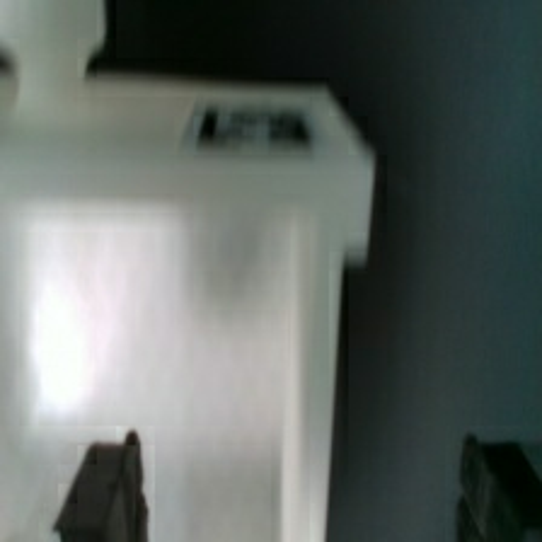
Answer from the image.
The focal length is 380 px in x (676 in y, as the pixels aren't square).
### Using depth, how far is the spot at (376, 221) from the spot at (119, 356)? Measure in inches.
~2.9 inches

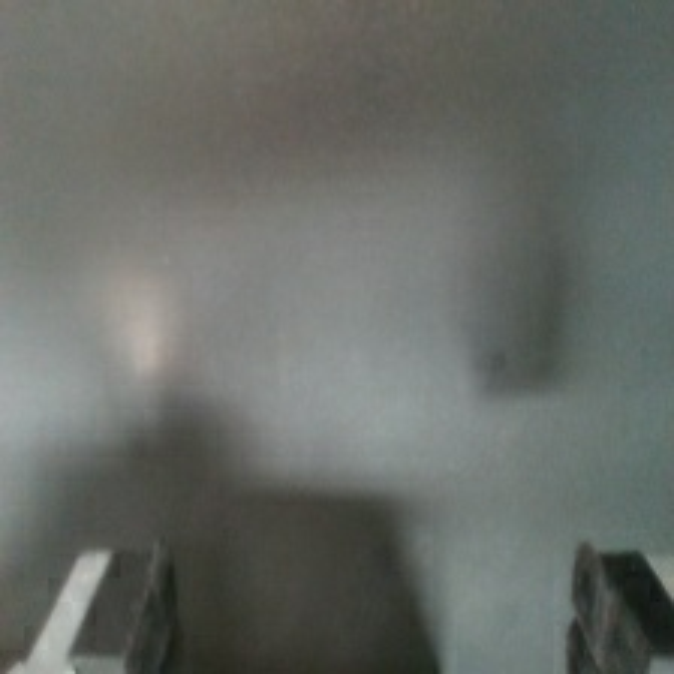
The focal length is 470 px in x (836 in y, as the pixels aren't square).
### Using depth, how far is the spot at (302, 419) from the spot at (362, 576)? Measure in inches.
~1.1 inches

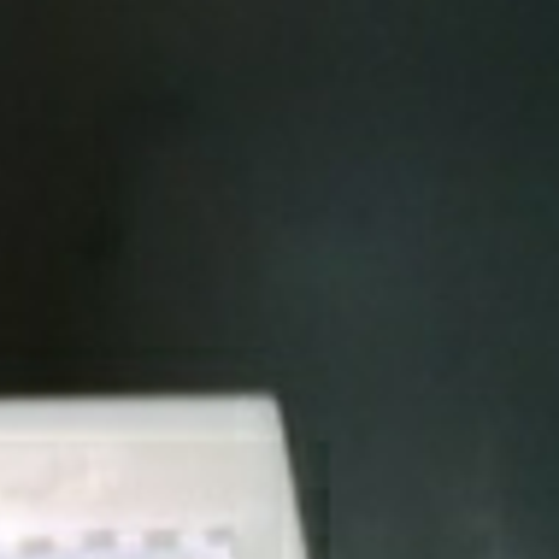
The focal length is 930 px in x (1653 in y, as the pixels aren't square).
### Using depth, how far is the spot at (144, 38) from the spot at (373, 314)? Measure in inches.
~1.6 inches

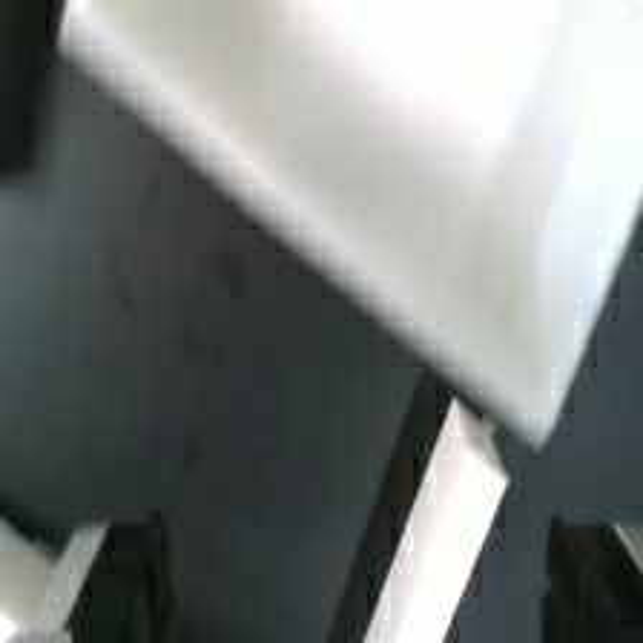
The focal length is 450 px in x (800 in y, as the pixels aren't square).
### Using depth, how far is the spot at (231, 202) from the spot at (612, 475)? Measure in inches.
~8.5 inches

